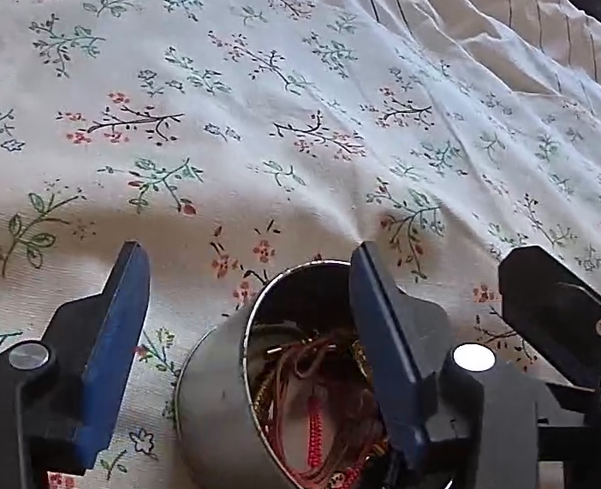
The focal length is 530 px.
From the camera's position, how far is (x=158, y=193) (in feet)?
0.671

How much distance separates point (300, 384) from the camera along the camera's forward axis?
0.191m

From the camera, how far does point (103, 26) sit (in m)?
0.286

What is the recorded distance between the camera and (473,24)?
0.581 metres

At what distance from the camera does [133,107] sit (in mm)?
256

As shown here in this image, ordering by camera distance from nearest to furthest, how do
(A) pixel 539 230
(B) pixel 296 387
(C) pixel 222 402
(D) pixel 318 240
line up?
(C) pixel 222 402, (B) pixel 296 387, (D) pixel 318 240, (A) pixel 539 230

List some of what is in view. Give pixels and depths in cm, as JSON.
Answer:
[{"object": "round tin", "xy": [224, 401], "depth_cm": 15.3}]

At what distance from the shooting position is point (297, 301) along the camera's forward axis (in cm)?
19.4

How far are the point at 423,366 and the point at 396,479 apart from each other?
0.416ft

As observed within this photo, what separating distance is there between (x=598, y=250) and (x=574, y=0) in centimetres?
70.0

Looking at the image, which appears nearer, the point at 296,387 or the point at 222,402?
the point at 222,402

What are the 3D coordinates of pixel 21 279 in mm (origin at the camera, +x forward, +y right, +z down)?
(170, -98, 17)

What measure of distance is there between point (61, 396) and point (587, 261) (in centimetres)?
36.1

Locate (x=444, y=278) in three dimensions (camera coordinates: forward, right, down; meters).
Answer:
(0.263, 0.073, 0.019)

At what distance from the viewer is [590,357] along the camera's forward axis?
0.134 meters

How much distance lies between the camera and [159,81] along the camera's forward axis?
0.278 meters

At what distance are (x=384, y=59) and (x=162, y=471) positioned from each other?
36.4 cm

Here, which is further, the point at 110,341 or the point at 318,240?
the point at 318,240
